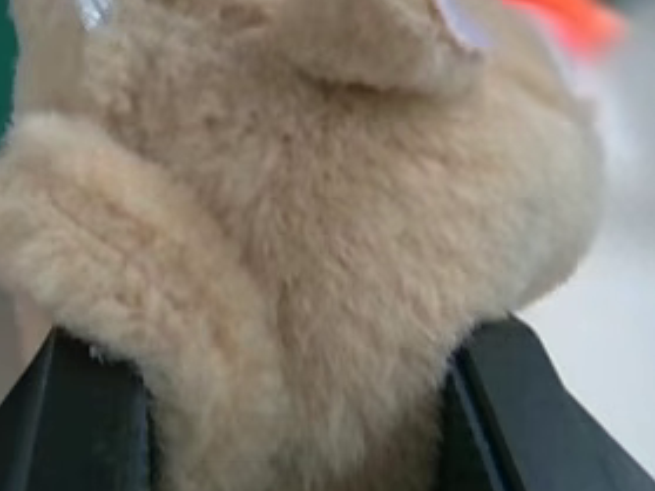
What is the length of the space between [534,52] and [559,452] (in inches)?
1.59

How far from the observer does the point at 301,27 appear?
3.24 inches

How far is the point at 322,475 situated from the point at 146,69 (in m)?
0.040

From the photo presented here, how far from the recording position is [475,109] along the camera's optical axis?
0.085 meters

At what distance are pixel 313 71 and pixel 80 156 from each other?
22 millimetres

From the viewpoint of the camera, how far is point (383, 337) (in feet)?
0.250

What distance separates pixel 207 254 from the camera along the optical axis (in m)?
0.076

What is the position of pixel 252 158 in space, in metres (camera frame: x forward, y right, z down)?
(0.081, -0.007, -0.008)

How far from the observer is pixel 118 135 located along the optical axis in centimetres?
8.2

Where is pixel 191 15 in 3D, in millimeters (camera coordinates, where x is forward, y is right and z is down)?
(89, -13, -22)

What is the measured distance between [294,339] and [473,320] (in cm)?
1.5

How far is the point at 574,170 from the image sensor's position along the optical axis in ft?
0.293

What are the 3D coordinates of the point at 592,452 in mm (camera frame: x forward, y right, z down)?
(70, 19, 15)

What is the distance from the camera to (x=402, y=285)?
0.077 meters

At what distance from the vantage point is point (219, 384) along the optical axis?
2.89 inches

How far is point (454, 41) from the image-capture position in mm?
79
